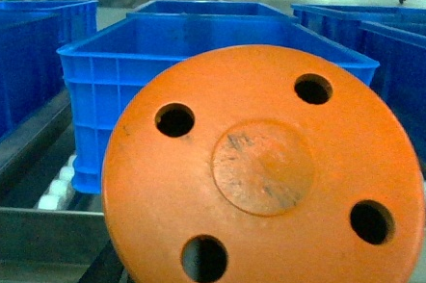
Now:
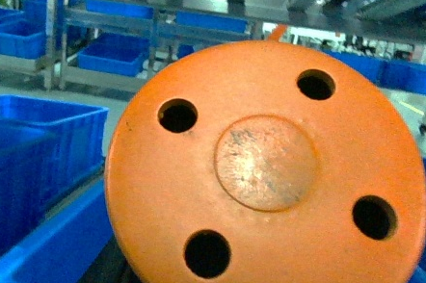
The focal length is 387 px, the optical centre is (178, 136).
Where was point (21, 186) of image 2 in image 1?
[43, 54]
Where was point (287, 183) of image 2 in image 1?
moved
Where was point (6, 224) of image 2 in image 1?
[39, 83]
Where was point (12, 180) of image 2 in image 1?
[36, 47]
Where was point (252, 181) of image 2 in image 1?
moved
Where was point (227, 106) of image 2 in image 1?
moved
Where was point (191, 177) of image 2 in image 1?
moved
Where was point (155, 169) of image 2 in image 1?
moved
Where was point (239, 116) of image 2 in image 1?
moved
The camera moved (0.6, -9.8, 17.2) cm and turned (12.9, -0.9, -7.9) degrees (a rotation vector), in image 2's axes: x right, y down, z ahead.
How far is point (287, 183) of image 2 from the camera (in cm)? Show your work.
Same point in image 1: it moved, so can't triangulate
Estimated depth ≈ 6.3 cm
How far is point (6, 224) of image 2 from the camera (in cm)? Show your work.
Same point in image 1: (39, 83)
Lens distortion: small
Corrected for the turn = (39, 83) rotated by (-12.9, 0.9, 7.9) degrees = (50, 152)
Shift in y = 152 − 224 = -72 px
Pixels from centre = 152 − 136 = 16 px
Depth = (focal length × move down − pixels from centre × move ahead) ÷ shift = (387 × (-9.8) − 16 × 17.2) ÷ (-72) = (-3792.6 − 275.2) ÷ (-72) = -4067.8 ÷ (-72) = 56.5 cm
